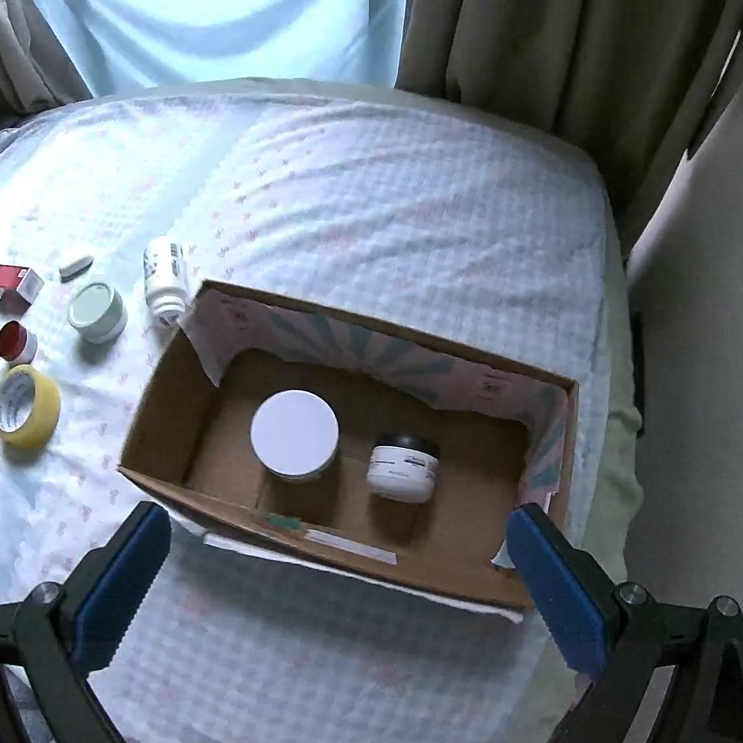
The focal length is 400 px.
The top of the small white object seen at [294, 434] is 5.0 cm above the bed.
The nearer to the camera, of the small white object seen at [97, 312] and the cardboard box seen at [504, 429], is the cardboard box.
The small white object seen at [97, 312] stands 3.0 cm high.
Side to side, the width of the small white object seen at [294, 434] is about 7.1 cm.
